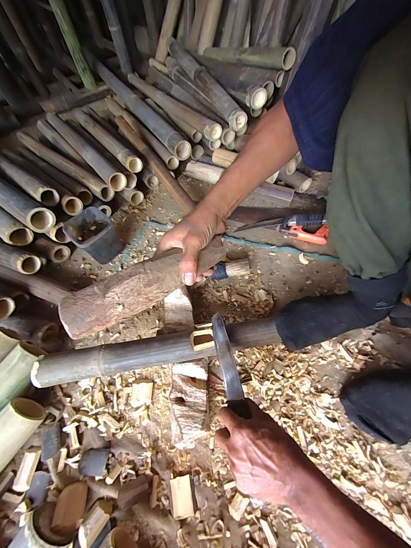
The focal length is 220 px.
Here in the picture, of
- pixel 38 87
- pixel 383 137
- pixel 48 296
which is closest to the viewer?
pixel 383 137

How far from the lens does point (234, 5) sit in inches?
36.70

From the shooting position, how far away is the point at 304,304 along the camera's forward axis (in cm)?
46.9

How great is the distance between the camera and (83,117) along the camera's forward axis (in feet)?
3.125

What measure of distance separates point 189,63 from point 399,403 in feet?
4.102

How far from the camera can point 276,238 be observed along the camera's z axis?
0.676 metres

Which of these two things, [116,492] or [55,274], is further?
[55,274]

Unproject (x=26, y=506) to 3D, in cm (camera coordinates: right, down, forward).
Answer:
(-31.5, 40.9, 38.2)

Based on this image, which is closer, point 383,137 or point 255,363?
point 383,137

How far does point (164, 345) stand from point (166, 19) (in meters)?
1.815

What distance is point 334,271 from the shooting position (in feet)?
1.971

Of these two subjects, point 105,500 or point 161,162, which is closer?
point 105,500

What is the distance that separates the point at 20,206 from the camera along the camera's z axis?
22.34 inches

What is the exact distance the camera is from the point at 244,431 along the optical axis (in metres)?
0.300

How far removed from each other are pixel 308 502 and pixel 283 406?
19.2cm

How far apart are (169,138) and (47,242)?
0.522 meters

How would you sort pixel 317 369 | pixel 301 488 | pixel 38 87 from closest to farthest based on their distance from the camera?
pixel 301 488
pixel 317 369
pixel 38 87

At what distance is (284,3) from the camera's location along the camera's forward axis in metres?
0.751

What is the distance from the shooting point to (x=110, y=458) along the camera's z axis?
419 millimetres

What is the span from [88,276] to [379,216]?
68.8 centimetres

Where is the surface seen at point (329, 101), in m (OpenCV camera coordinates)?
(0.152, -0.211, 0.267)

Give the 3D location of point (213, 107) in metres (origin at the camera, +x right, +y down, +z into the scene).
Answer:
(0.030, -0.656, 0.853)

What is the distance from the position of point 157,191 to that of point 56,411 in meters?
0.729
